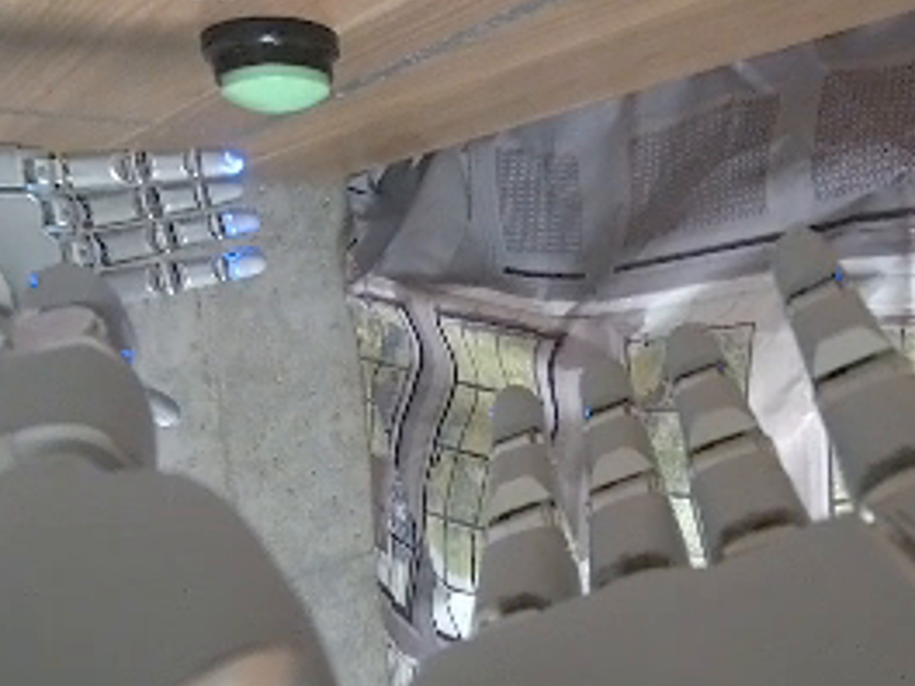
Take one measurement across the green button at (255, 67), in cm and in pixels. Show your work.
Actual size ≈ 7.6 cm
Edges: (213, 67), (334, 67)
Size in pixels = 334 − 213 = 121 px
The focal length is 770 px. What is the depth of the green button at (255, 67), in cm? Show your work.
Depth = focal length × actual size ÷ size in pixels = 770 × 7.6 ÷ 121 = 48.4 cm
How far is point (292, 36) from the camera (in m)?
0.483
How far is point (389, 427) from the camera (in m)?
1.041
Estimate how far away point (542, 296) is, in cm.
86.2
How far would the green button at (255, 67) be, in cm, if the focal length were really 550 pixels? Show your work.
Depth = focal length × actual size ÷ size in pixels = 550 × 7.6 ÷ 121 = 34.5 cm
